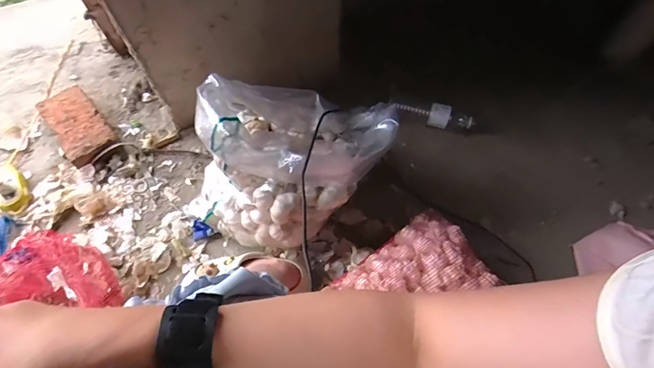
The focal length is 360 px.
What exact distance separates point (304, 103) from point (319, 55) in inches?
12.03

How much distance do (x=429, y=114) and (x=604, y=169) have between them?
454 millimetres

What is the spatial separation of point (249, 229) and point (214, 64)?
0.382 m

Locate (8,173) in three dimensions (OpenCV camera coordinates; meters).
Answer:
(-0.750, -0.025, 0.851)

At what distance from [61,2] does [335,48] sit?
1.160m

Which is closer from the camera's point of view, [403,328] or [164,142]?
[403,328]

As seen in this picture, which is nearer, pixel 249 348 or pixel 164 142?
pixel 249 348

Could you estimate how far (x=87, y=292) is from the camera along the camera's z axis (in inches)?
26.04

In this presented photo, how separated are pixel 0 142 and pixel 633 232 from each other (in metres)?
1.474

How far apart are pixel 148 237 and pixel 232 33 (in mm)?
476

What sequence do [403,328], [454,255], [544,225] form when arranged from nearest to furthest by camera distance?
[403,328], [454,255], [544,225]

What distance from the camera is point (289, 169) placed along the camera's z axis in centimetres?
53.2

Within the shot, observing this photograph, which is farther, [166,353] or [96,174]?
[96,174]

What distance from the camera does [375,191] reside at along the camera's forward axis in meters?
0.816

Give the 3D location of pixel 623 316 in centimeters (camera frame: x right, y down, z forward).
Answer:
(14.1, 6.3, 17.1)

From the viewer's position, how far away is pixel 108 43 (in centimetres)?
100.1

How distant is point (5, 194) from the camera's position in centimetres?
80.3

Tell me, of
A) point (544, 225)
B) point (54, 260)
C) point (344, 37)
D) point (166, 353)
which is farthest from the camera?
point (344, 37)

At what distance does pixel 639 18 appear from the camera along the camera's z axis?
77.7 cm

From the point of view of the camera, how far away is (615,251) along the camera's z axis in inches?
29.37

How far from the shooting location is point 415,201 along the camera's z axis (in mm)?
808

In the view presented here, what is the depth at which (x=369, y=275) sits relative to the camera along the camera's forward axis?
2.016 ft

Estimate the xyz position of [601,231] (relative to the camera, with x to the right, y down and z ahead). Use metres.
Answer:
(0.590, 0.102, 0.777)
